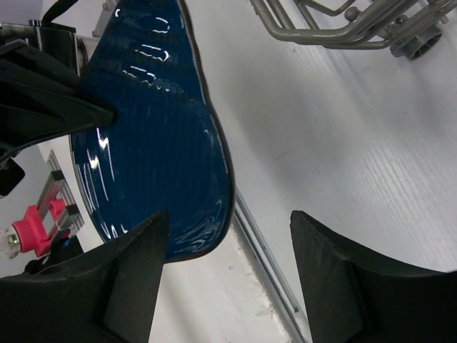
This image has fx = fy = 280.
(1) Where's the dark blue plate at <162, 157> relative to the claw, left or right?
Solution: Left.
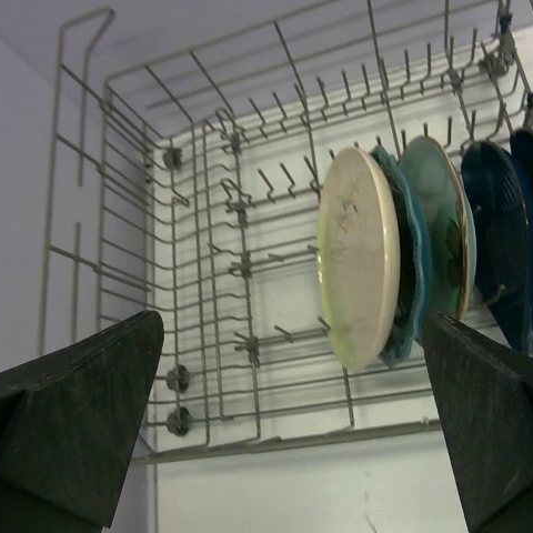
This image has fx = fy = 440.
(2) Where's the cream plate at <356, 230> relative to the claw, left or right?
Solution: Right.
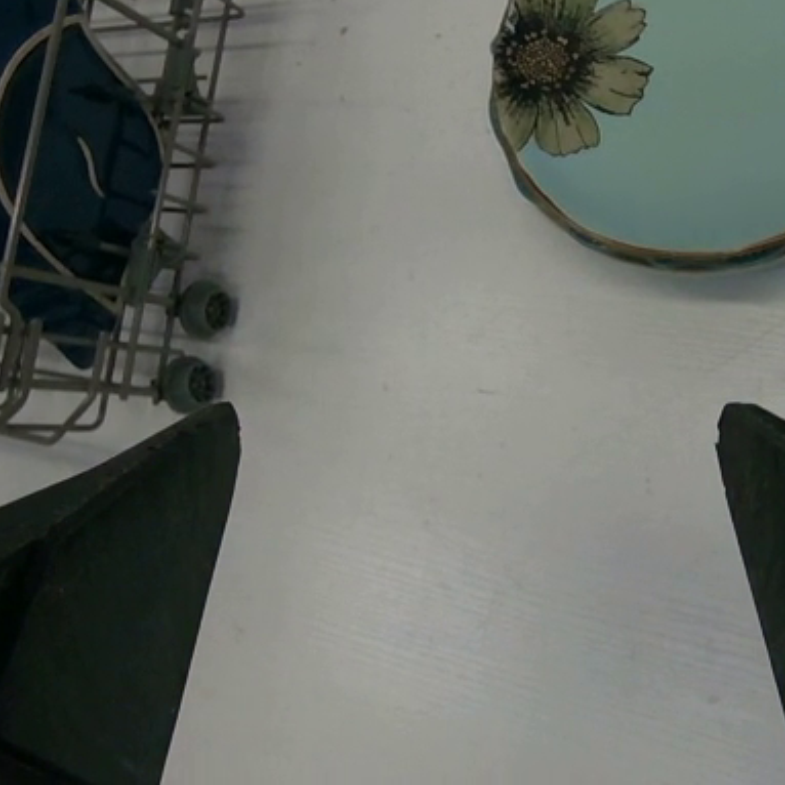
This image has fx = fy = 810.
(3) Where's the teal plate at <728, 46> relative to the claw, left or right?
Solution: Right.
